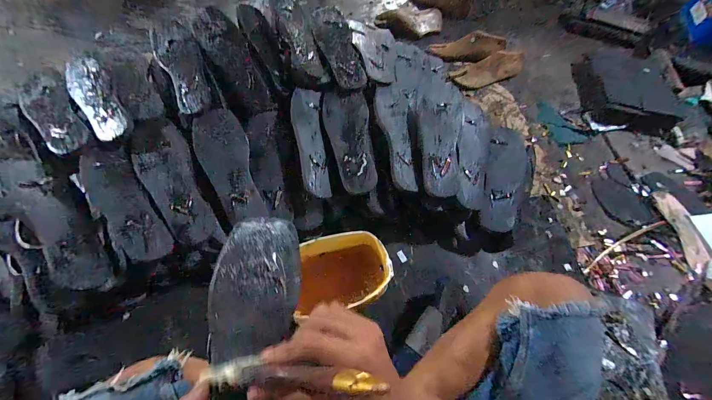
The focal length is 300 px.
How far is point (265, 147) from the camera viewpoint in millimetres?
623

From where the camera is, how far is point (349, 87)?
66.3cm

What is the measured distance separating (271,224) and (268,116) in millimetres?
375

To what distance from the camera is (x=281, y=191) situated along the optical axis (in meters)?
0.614

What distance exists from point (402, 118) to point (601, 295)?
1.764 ft

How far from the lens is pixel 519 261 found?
0.624 metres

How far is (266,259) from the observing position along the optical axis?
0.319 meters

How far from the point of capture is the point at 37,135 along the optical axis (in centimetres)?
56.2

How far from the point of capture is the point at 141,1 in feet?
2.116

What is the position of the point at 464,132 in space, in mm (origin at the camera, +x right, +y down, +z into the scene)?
(230, -142, 646)

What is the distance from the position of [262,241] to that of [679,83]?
1180 millimetres

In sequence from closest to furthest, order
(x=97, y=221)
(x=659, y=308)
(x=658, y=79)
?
(x=97, y=221), (x=659, y=308), (x=658, y=79)

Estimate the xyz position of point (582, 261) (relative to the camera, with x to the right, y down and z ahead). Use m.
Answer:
(0.479, 0.131, 0.642)

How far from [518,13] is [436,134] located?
771 mm

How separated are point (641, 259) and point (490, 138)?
41.5cm

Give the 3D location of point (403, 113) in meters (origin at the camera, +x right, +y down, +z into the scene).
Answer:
(0.104, -0.188, 0.659)

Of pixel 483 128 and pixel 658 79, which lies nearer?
pixel 483 128

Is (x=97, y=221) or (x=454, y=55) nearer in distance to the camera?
(x=97, y=221)

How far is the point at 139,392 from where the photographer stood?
370 mm

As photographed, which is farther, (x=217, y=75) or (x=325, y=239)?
(x=217, y=75)

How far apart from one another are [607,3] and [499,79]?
0.547 meters

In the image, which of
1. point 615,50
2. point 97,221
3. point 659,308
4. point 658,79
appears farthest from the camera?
point 615,50

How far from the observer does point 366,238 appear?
1.831ft
